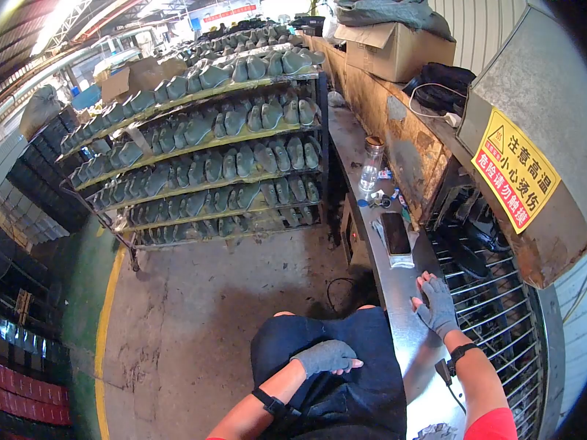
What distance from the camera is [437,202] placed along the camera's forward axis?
0.592m

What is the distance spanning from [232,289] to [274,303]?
0.283m

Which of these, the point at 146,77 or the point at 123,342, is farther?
the point at 123,342

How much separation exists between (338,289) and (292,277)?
0.934 feet

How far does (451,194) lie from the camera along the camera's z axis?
1.833ft

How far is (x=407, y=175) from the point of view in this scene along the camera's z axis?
0.721 metres

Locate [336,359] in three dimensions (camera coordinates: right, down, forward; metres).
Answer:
(0.102, 0.316, 0.438)

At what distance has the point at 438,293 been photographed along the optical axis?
19.51 inches

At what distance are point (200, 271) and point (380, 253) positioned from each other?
1.165 meters

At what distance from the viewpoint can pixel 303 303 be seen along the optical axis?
1.223 m

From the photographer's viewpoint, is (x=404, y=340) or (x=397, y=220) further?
(x=397, y=220)

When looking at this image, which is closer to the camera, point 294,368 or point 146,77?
point 294,368

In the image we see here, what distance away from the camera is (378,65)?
2.179ft

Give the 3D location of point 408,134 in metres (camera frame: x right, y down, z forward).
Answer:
(0.392, -0.289, 0.652)

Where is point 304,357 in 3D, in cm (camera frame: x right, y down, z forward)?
(2.7, 30.1, 42.9)

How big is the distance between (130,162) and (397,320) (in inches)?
47.48

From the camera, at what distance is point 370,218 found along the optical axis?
0.722 m

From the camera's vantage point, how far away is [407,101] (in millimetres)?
602

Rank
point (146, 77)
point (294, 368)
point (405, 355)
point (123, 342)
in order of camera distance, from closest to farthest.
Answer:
point (294, 368), point (405, 355), point (146, 77), point (123, 342)

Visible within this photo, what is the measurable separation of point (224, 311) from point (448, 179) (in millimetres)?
1267

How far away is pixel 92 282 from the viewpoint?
4.139 ft

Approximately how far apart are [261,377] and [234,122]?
912 mm

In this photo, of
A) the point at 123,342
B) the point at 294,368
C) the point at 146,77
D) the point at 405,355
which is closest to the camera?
the point at 294,368
